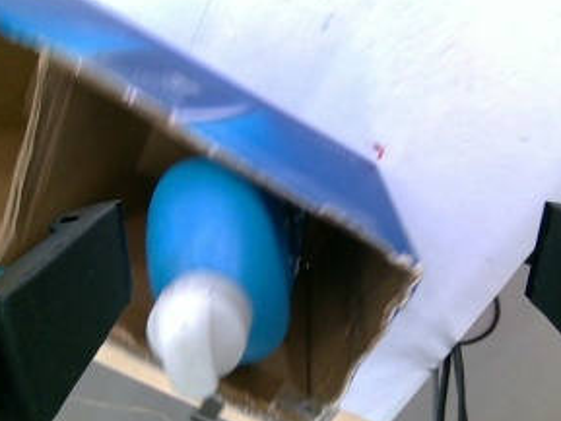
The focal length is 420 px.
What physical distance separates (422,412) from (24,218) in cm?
137.6

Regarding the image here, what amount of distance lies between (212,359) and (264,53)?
0.720ft

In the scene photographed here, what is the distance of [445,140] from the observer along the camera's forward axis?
0.30m

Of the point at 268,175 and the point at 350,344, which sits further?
the point at 350,344

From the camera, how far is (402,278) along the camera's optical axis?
0.547ft

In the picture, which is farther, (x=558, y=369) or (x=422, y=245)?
(x=558, y=369)

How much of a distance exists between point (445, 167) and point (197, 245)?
21.8 cm

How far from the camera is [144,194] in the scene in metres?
0.30

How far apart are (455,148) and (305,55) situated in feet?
0.41

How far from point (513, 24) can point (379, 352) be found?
26.7 centimetres

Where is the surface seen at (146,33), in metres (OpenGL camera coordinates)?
(-0.090, 0.119, -0.285)

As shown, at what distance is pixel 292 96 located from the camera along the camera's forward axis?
0.29 meters

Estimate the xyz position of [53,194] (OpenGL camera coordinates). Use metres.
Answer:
(-0.099, 0.007, -0.186)

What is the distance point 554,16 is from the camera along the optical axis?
0.26 meters

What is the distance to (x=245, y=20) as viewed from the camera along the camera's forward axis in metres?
0.28

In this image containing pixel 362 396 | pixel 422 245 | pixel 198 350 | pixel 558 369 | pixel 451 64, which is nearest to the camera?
pixel 198 350

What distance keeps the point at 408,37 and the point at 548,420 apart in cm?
137.3

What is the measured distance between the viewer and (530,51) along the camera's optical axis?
0.27 m

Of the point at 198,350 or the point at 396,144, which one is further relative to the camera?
the point at 396,144

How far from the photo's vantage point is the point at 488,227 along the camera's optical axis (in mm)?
315

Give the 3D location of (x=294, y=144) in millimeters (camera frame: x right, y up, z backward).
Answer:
(7, 34, -217)

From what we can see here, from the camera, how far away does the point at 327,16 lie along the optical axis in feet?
0.91

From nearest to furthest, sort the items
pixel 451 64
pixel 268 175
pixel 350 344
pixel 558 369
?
pixel 268 175
pixel 350 344
pixel 451 64
pixel 558 369
